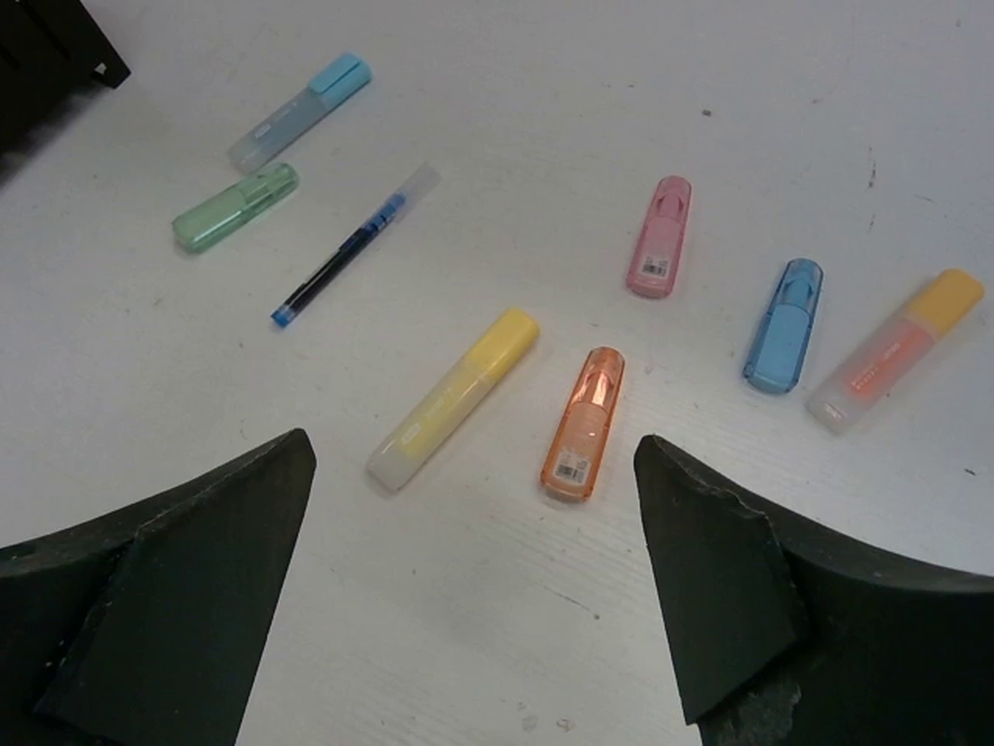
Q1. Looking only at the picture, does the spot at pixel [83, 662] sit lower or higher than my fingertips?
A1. lower

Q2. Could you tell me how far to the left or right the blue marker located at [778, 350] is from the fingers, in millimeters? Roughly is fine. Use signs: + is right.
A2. 154

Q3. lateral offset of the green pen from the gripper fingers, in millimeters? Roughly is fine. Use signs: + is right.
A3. -174

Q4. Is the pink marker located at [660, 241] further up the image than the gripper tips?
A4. yes

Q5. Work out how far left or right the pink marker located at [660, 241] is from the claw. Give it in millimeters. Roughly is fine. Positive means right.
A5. 100

